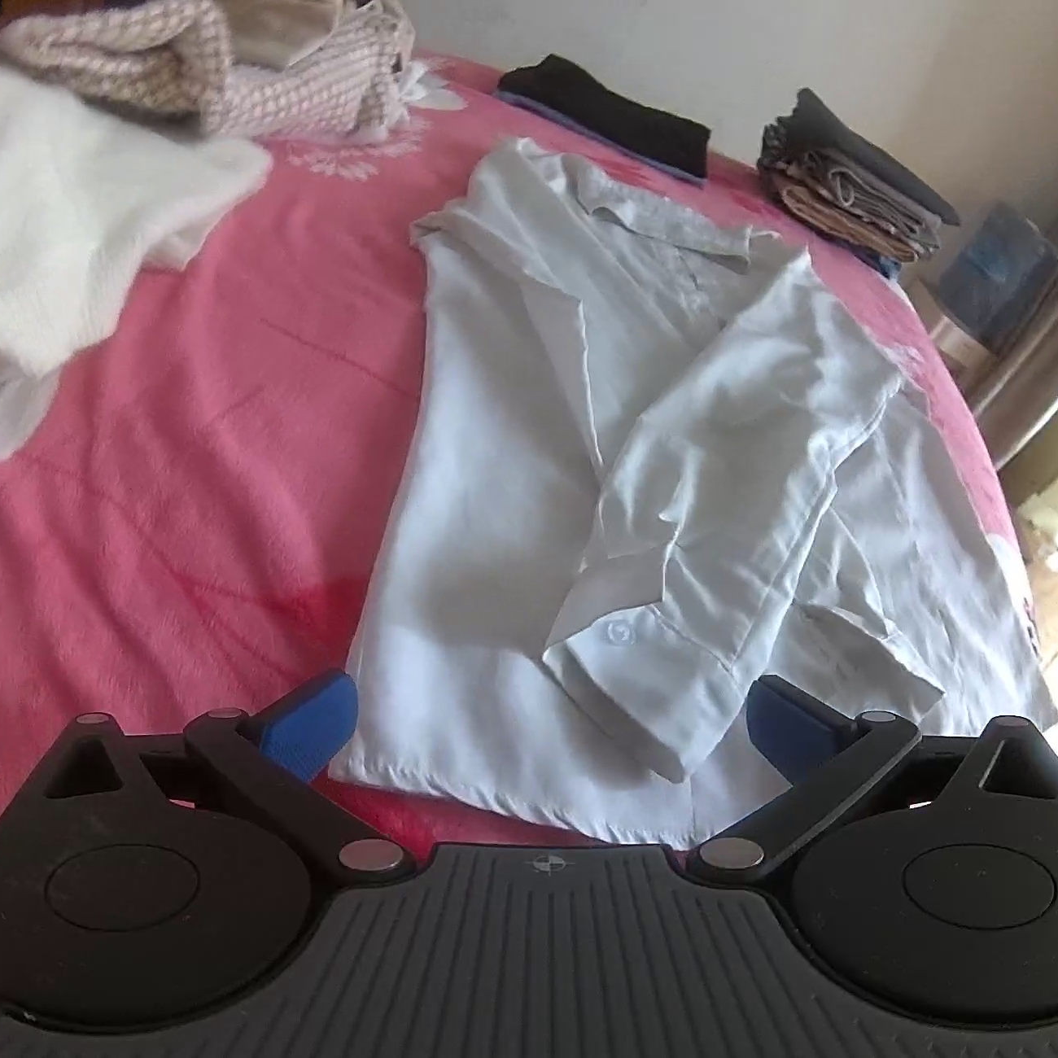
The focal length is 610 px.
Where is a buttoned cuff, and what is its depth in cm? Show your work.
Position in the image: (631, 667)
Edges: (583, 572), (697, 766)
Size in pixels = sqrt((697 - 583)**2 + (766 - 572)**2) = 225 px
Actual size ~ 9.0 cm
Distance from the camera = focal length * actual size / size in pixels = 610 * 9.0 / 225 = 24.4 cm
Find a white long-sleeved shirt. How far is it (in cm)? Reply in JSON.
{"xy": [500, 504], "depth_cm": 26.0}
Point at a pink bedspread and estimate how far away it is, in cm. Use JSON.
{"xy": [167, 504], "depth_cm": 20.3}
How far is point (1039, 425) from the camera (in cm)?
126.7
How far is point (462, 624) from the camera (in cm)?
22.2
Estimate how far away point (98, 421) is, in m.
0.209
